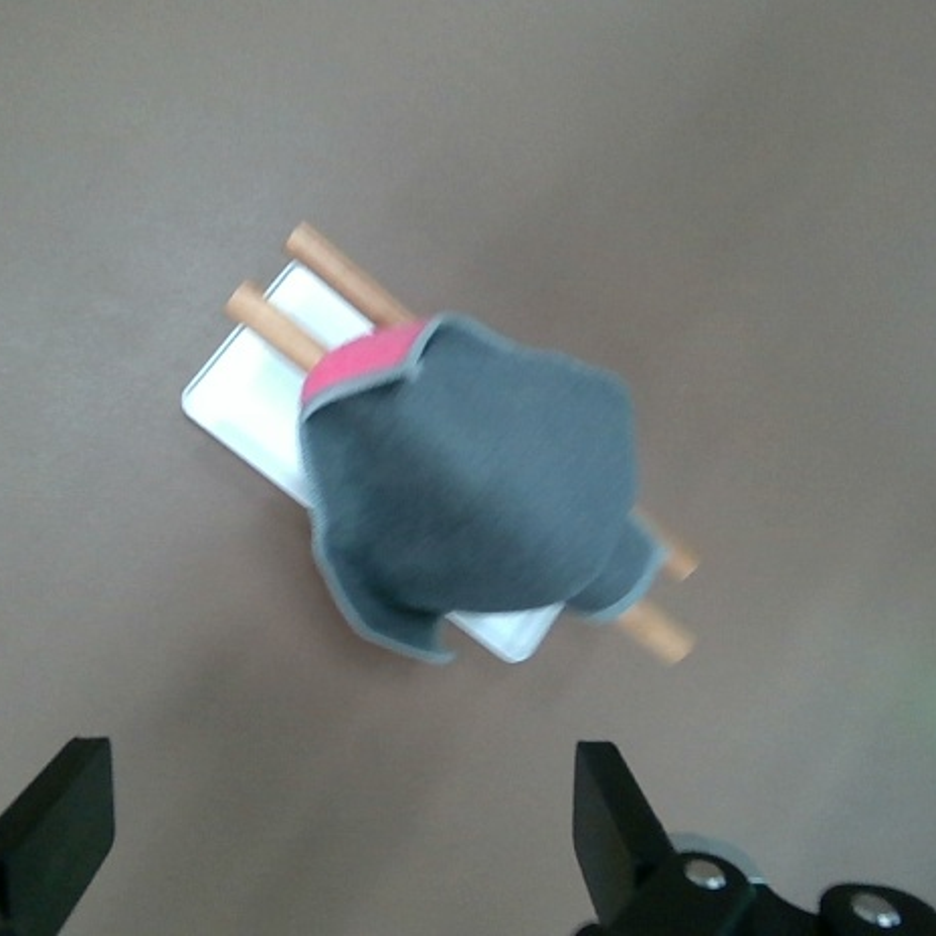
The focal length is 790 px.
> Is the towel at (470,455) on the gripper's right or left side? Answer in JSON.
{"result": "right"}
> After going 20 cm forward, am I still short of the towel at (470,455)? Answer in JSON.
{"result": false}
